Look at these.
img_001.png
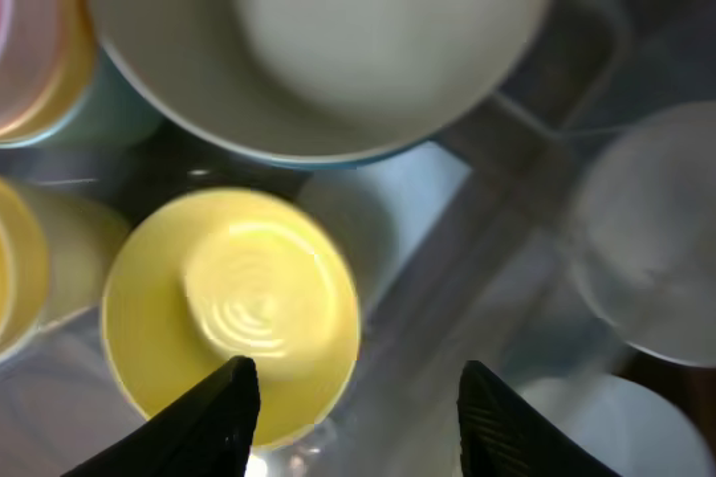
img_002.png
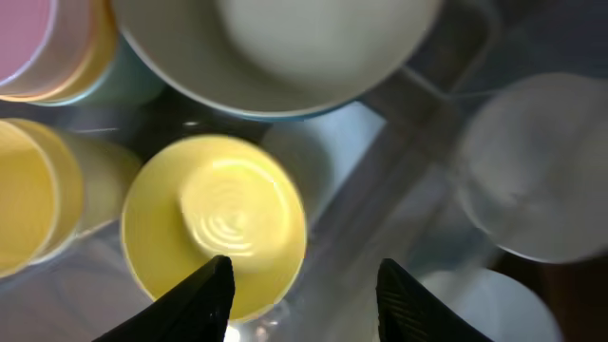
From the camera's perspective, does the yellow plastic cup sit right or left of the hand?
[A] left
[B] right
A
